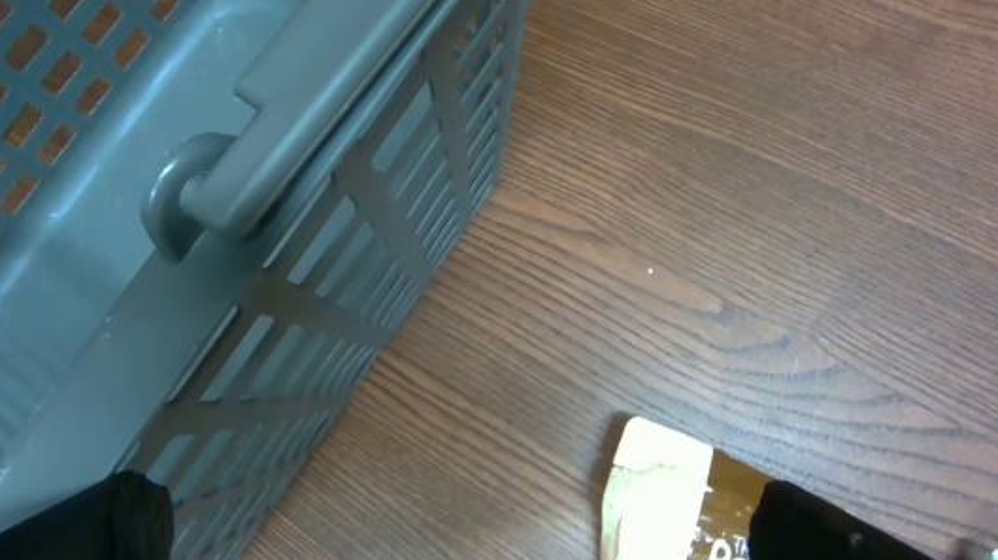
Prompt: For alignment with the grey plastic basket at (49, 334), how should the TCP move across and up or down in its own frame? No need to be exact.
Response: Go 24 cm left and 11 cm down.

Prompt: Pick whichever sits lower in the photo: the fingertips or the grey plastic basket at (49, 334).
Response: The fingertips are lower in the photo.

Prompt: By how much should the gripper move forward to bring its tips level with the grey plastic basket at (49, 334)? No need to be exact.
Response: The grey plastic basket is 25 cm ahead.

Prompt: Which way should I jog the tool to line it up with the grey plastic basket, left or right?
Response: Looks like left.

